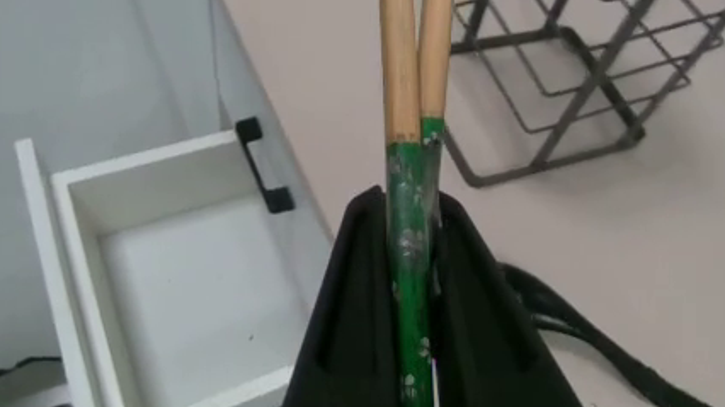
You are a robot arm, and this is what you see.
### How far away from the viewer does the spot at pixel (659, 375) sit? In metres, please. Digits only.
0.320

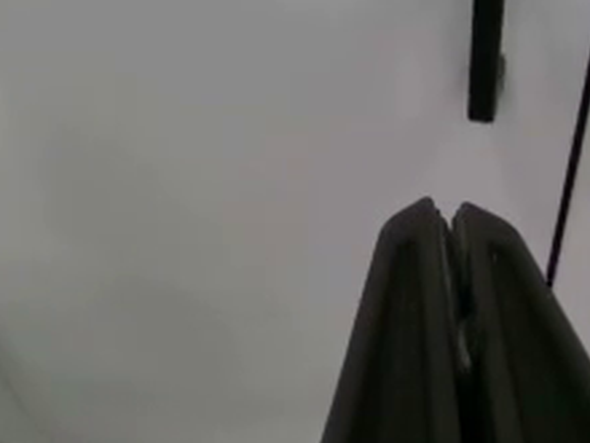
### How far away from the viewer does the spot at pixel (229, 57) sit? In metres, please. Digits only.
0.376

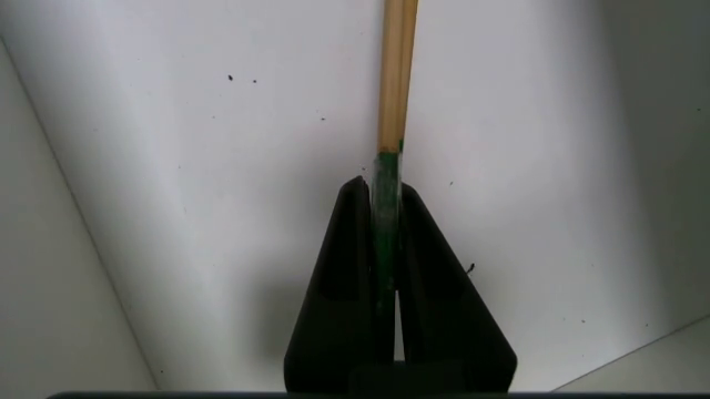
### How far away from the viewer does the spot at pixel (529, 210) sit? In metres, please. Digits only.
0.161

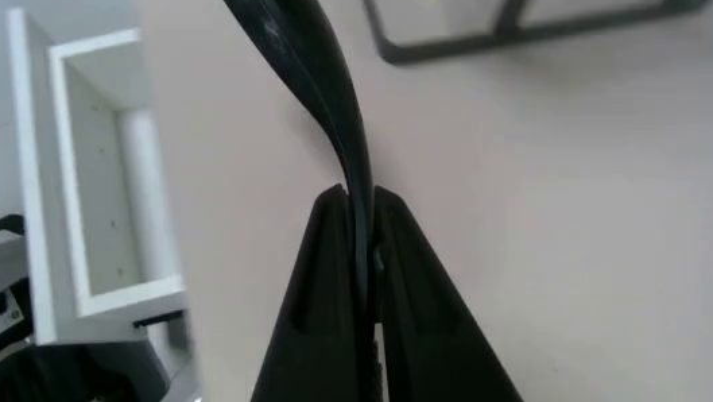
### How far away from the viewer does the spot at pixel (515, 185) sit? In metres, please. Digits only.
0.187

